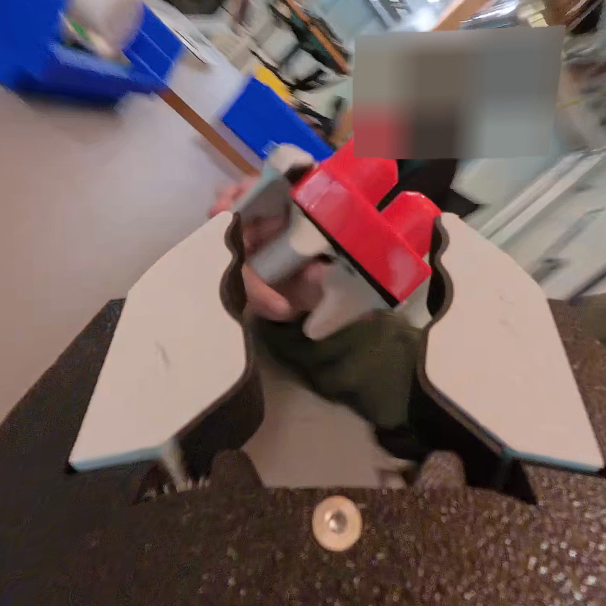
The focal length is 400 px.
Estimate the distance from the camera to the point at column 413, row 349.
Around 41.1 centimetres

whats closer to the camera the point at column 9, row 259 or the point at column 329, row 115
The point at column 9, row 259

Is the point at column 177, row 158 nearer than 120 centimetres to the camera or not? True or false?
True

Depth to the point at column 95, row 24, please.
Around 40.4 centimetres

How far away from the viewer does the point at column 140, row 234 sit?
Around 33.3 centimetres

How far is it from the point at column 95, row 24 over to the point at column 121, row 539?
Around 51.3 centimetres

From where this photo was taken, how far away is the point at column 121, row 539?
Around 5.4 centimetres

